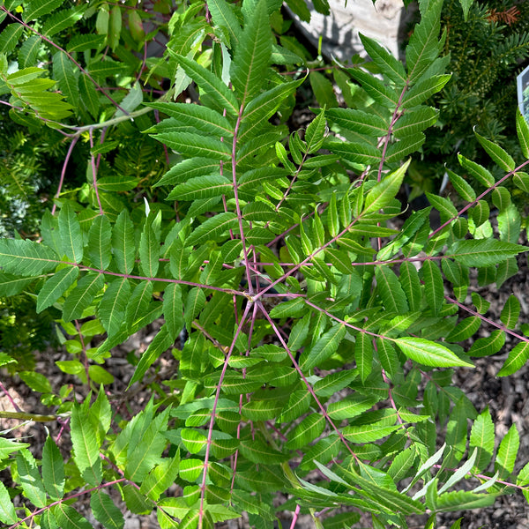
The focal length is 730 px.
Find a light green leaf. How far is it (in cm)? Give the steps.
Location: (197, 117)
Endpoints: (148, 103), (233, 130)
Size in pixels = √((233 − 148)² + (130 − 103)²) = 89 px
True size ≈ 6.4 cm
Distance from the camera = focal length × true size / size in pixels = 730 × 6.4 / 89 = 52.5 cm
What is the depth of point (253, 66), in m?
0.494
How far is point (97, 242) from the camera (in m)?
0.600
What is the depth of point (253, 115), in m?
0.527
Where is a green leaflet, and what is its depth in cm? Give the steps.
Location: (85, 444)
Endpoints: (78, 404), (94, 486)
Size in pixels = √((94 − 78)² + (486 − 404)²) = 84 px
True size ≈ 7.1 cm
Distance from the camera = focal length × true size / size in pixels = 730 × 7.1 / 84 = 61.7 cm
